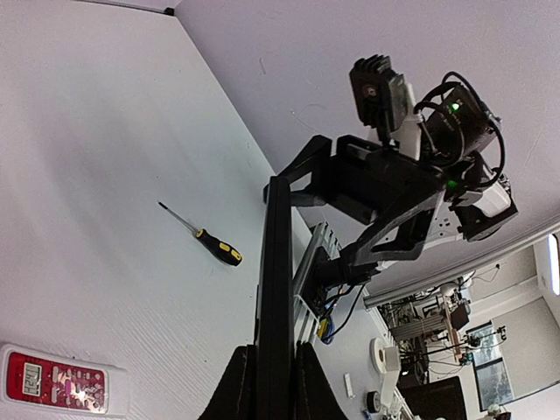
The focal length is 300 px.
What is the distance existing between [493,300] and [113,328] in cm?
624.7

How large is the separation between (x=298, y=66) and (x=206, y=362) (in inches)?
25.91

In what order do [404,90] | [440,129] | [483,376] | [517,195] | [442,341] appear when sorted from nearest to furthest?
[404,90] → [440,129] → [517,195] → [442,341] → [483,376]

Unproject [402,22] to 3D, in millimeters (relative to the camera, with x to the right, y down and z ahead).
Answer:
(301, -423, 558)

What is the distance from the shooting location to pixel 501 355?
366.3 centimetres

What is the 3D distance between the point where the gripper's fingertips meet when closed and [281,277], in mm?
29

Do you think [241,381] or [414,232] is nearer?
[241,381]

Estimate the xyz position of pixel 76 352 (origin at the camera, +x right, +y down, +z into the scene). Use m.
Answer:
(-0.191, 0.144, 0.224)

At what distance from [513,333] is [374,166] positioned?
6.019 m

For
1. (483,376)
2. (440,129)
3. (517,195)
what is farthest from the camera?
(483,376)

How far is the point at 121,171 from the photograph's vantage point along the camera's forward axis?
36.7 cm

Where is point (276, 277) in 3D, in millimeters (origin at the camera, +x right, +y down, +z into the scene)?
(1, 25, 101)

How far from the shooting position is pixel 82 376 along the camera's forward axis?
0.206 m

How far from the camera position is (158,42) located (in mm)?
557

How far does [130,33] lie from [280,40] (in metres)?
0.359

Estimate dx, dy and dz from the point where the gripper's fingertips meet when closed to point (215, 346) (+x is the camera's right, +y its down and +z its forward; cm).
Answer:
(-7.8, 14.3, 28.2)

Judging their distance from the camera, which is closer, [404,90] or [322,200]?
[404,90]

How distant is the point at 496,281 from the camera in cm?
431.2

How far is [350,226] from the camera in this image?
32.24 inches

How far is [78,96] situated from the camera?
341mm

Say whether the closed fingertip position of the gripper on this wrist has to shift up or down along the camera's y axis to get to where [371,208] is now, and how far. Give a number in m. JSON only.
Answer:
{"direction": "up", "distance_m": 0.049}

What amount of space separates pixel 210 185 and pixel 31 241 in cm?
32.6

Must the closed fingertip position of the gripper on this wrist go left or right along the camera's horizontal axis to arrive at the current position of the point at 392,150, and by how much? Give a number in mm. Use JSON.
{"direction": "right", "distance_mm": 104}

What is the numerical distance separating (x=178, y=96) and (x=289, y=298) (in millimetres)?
549

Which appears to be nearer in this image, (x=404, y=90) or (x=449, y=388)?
(x=404, y=90)

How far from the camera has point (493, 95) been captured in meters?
0.547

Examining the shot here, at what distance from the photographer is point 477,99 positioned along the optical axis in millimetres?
233
